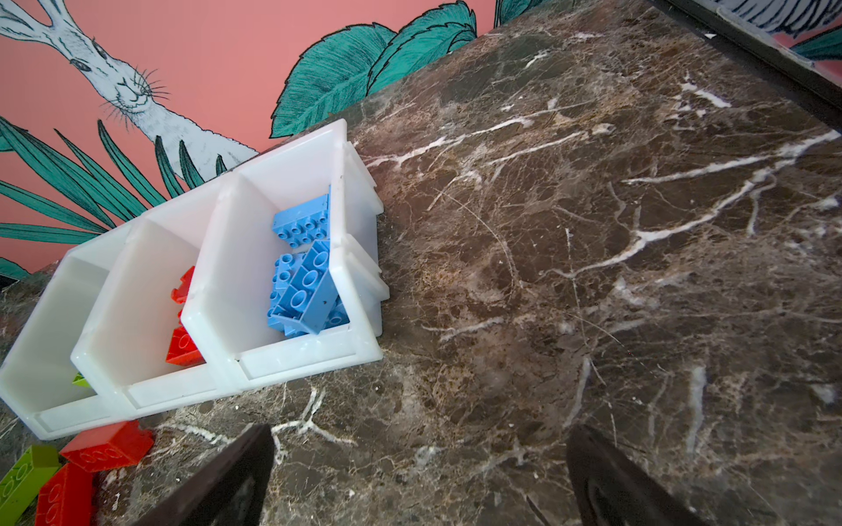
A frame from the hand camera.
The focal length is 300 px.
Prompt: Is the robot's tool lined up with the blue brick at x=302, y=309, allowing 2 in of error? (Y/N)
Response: N.

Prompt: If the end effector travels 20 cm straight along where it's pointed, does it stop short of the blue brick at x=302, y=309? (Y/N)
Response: N.

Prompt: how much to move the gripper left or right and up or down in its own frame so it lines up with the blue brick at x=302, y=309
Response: Left 3.0 in and down 1.0 in.

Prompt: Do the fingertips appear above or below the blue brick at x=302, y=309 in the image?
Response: Below.

